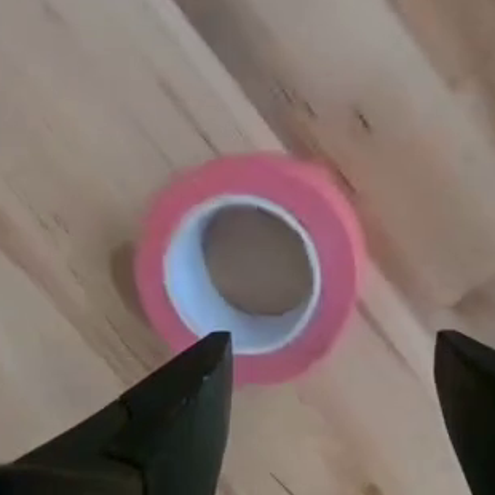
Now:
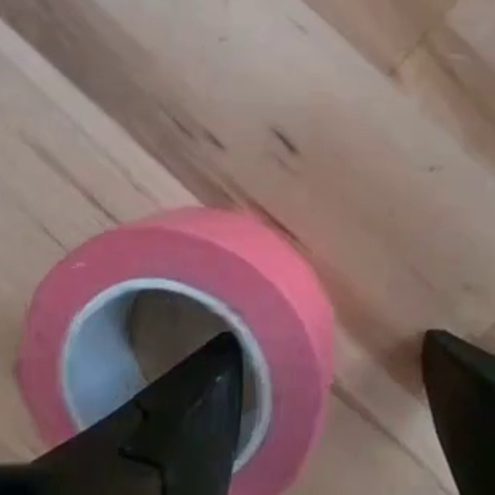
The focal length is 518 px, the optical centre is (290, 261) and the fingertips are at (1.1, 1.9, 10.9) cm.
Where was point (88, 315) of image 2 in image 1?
[192, 219]
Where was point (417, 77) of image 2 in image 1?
[470, 92]
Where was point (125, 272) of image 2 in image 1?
[225, 190]
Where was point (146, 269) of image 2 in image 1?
[243, 189]
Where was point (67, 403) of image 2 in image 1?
[167, 290]
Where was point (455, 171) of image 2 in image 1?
[483, 164]
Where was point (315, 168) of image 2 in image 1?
[381, 143]
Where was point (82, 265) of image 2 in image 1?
[191, 182]
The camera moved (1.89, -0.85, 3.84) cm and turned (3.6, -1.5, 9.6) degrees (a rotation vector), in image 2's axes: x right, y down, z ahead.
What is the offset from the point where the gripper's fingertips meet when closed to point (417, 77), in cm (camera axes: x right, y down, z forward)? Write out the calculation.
Match in image 1: (470, 92)
Lens distortion: small
Without the rotation = (470, 92) rotated by (-3.6, 1.5, -9.6) degrees = (454, 98)
Shift in x = 454 - 417 = 37 px
Pixels from centre = 454 - 290 = 164 px
Depth = (focal length * move right - pixels from centre * move ahead) / shift = (518 * 1.89 - 164 * 3.84) / 37 = (979.02 - 629.76) / 37 = 349.26 / 37 = 9.4 cm
Right of the camera = (x - centre x) * depth / focal length = (417 - 290) * 9.4 / 518 = 2.3 cm
Down from the camera = (y - centre y) * depth / focal length = (77 - 261) * 9.4 / 518 = -3.3 cm
Offset = (right, down, depth) - fingertips = (2.3, -3.3, 9.4) - (1.1, 1.9, 10.9) = (1.2, -5.2, -1.5) cm
Would the fingertips close on that exact spot? no
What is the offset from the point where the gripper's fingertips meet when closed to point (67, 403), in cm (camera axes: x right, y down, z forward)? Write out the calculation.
Match in image 1: (167, 290)
Lens distortion: small
Without the rotation = (167, 290) rotated by (-3.6, 1.5, -9.6) degrees = (190, 341)
Shift in x = 190 - 67 = 123 px
Pixels from centre = 190 - 290 = -100 px
Depth = (focal length * move right - pixels from centre * move ahead) / shift = (518 * 1.89 - (-100) * 3.84) / 123 = (979.02 - (-384)) / 123 = 1363.02 / 123 = 11.1 cm
Right of the camera = (x - centre x) * depth / focal length = (67 - 290) * 11.1 / 518 = -4.8 cm
Down from the camera = (y - centre y) * depth / focal length = (403 - 261) * 11.1 / 518 = 3.0 cm
Offset = (right, down, depth) - fingertips = (-4.8, 3.0, 11.1) - (1.1, 1.9, 10.9) = (-5.9, 1.1, 0.2) cm
Would the fingertips close on that exact spot? no
